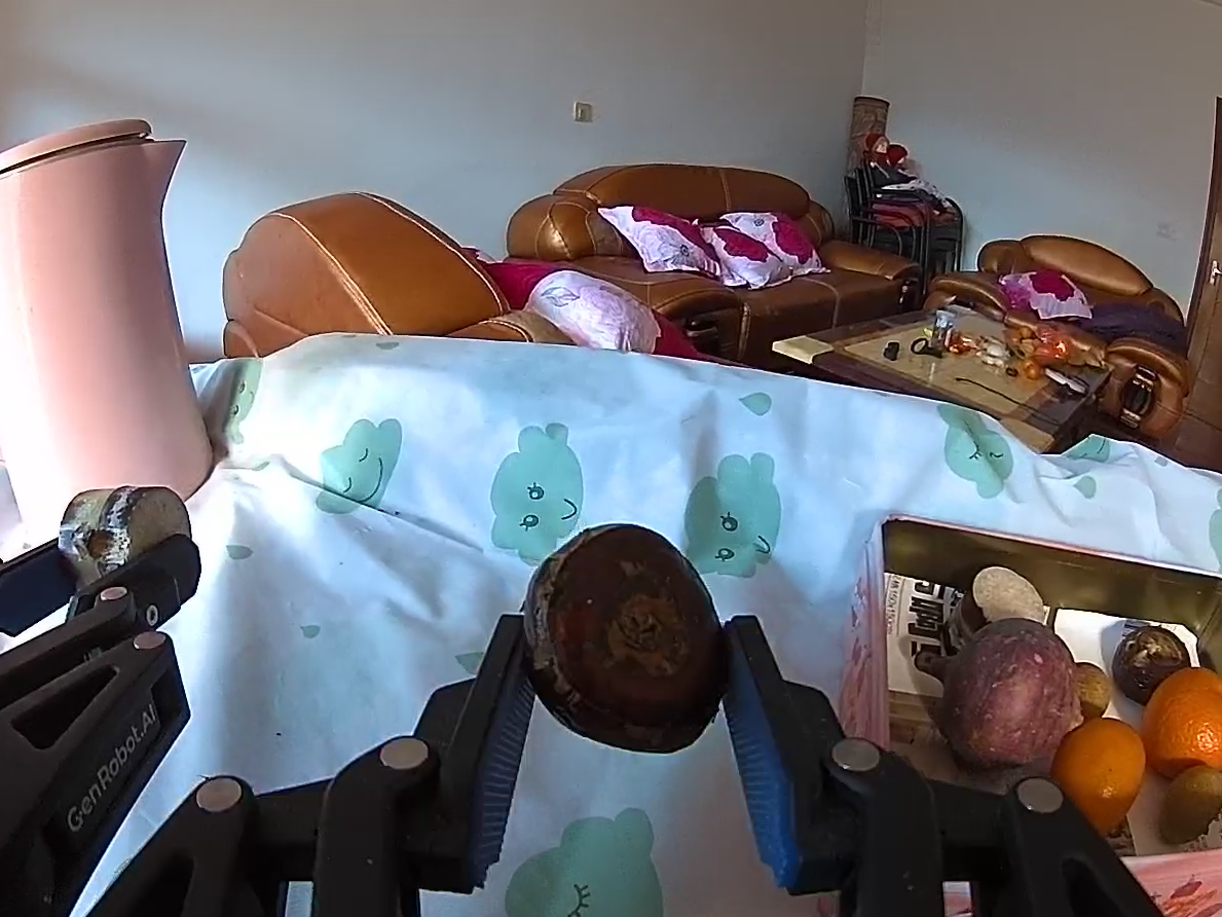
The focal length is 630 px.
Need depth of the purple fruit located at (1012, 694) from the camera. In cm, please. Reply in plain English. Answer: Relative to the camera, the purple fruit located at (1012, 694) sits at a depth of 15.5 cm.
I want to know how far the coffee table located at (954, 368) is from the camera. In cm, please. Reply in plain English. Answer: The range from the camera to the coffee table located at (954, 368) is 158.0 cm.
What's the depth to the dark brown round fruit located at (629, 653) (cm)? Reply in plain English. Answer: The camera sees the dark brown round fruit located at (629, 653) at a depth of 10.5 cm.
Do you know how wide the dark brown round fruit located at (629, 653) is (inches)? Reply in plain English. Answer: The physical width of the dark brown round fruit located at (629, 653) comes out to 1.4 in.
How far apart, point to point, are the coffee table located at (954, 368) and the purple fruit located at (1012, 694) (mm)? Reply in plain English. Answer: Between the coffee table located at (954, 368) and the purple fruit located at (1012, 694), the distance is 1677 mm.
